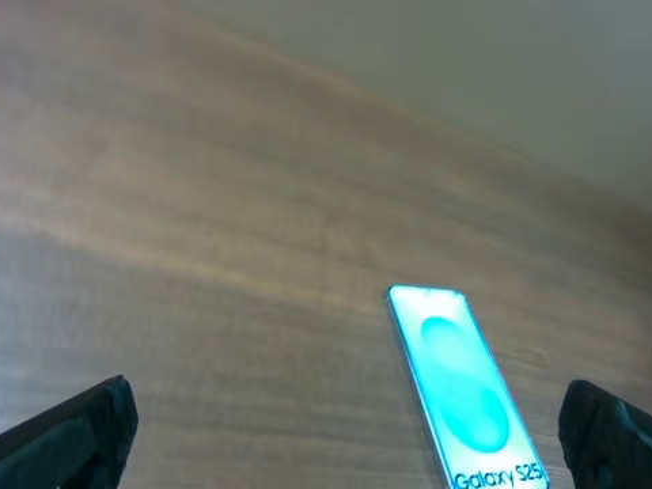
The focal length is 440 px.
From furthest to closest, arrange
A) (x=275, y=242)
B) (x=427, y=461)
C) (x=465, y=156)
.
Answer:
(x=465, y=156)
(x=275, y=242)
(x=427, y=461)

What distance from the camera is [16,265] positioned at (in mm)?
228

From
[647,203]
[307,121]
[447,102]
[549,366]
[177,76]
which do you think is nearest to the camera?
[549,366]

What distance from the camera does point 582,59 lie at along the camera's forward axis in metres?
0.548

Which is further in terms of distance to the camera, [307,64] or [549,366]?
[307,64]

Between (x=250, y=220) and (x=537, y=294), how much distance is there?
27.1cm

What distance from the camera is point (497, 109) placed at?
0.599 meters

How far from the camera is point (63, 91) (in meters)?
0.336

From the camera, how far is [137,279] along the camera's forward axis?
0.249 m

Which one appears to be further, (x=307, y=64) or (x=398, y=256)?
(x=307, y=64)

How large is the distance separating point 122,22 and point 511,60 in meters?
0.451

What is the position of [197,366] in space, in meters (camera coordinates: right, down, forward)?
(-0.064, 0.062, 0.227)

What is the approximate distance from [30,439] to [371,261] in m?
0.282

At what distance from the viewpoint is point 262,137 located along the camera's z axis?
1.307 ft

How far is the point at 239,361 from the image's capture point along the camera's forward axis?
0.238m

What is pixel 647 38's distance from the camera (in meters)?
0.528

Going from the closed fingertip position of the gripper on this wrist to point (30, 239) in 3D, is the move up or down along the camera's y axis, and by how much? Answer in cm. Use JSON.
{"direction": "up", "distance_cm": 3.6}

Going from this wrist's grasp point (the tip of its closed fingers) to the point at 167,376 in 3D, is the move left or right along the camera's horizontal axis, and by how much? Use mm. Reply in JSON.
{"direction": "left", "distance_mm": 82}

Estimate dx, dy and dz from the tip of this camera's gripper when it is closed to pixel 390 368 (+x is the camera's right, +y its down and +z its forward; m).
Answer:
(0.035, 0.043, 0.177)

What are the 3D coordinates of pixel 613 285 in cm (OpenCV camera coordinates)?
(32.5, 4.7, 47.5)

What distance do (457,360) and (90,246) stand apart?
23.4cm

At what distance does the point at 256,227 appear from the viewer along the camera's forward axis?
0.314m

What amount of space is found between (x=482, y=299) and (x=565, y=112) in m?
0.395

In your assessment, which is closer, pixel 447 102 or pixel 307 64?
pixel 307 64

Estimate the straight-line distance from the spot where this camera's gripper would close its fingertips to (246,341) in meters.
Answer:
0.162

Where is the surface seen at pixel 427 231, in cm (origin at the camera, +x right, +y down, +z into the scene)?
(9.3, -1.2, 39.9)

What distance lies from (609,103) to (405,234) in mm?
433
